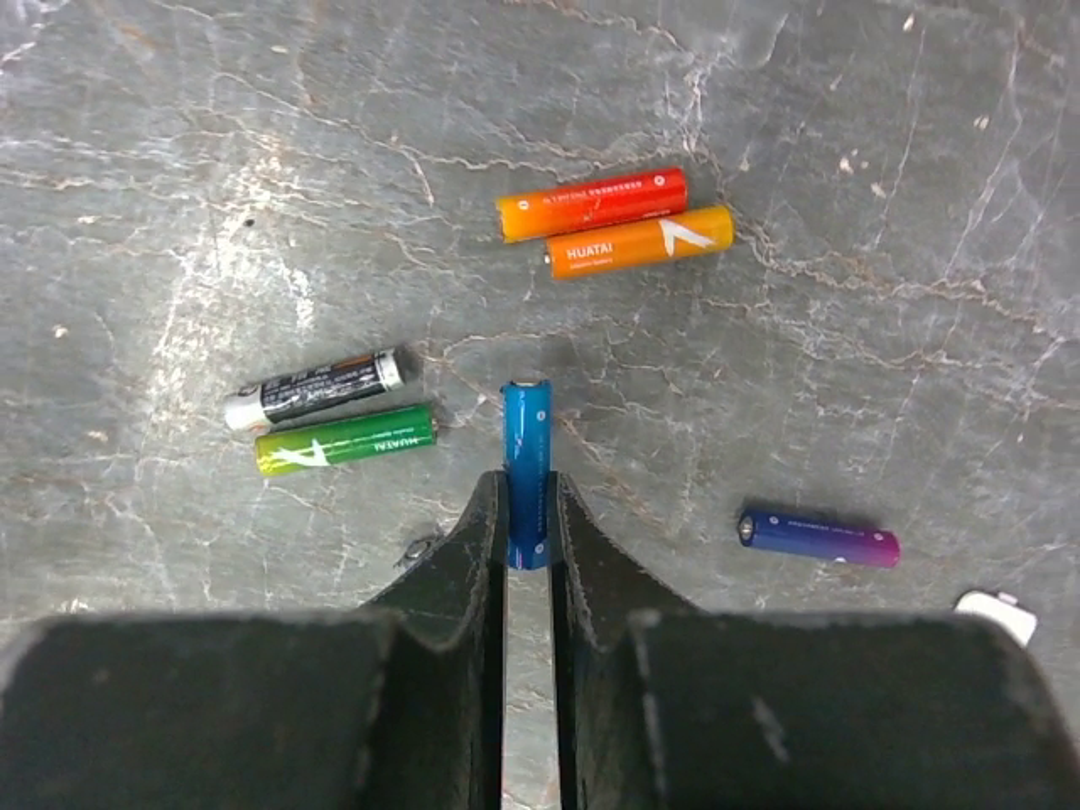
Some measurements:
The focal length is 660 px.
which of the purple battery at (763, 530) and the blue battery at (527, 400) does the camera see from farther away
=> purple battery
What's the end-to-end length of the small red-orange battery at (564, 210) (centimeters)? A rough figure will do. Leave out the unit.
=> 4
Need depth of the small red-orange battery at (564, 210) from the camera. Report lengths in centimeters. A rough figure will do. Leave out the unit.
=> 15
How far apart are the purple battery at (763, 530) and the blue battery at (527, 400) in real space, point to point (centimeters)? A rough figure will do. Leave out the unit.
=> 8
